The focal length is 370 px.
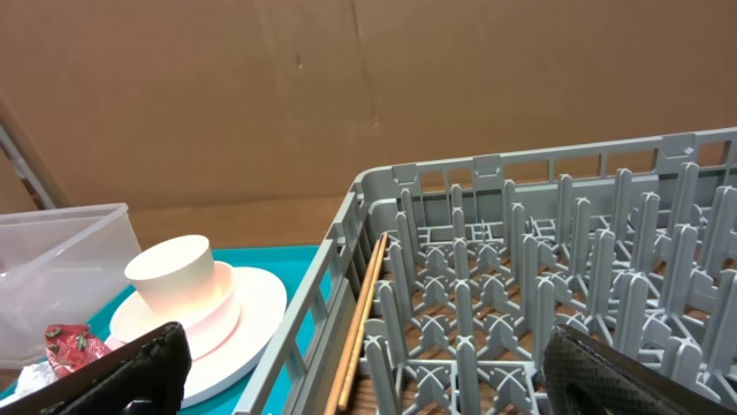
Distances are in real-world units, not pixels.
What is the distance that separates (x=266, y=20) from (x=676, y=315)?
2.006ft

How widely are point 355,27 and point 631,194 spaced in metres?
0.42

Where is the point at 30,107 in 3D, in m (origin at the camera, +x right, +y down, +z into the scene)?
(-0.705, -0.206, 0.779)

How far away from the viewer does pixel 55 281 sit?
413 millimetres

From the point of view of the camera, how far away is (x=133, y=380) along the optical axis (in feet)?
0.24

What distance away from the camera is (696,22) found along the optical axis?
1.484 feet

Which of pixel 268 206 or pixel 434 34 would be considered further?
pixel 268 206

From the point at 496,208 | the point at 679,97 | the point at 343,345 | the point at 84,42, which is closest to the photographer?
the point at 343,345

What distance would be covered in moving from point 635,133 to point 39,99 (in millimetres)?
1084

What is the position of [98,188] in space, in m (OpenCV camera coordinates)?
(-0.603, -0.039, 0.837)

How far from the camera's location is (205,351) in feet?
1.14

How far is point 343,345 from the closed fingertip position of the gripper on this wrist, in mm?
230

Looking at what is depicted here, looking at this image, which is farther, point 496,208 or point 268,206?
point 268,206

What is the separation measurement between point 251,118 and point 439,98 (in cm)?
32.4

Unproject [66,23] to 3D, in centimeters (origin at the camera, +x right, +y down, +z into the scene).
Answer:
(-53.6, -32.6, 66.3)

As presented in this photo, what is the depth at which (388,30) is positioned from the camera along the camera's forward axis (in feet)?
1.77

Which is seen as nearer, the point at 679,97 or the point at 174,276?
the point at 174,276

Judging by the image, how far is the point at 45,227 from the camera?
21.75 inches

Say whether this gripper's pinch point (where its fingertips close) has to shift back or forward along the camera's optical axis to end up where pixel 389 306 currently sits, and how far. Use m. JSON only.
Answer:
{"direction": "forward", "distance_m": 0.174}

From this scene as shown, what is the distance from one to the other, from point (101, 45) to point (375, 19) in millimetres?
506

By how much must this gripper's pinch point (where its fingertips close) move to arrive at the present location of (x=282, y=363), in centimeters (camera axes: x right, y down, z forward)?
(-4.8, 5.8, 12.3)

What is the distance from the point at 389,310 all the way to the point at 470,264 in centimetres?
17.3

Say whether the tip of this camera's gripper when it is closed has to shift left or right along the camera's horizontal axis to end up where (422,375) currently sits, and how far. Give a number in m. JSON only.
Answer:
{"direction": "right", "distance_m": 0.042}

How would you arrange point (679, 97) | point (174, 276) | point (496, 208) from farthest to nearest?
point (679, 97), point (496, 208), point (174, 276)

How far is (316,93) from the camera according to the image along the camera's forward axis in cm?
60.7

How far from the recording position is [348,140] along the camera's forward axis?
2.067 feet

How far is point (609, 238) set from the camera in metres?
0.27
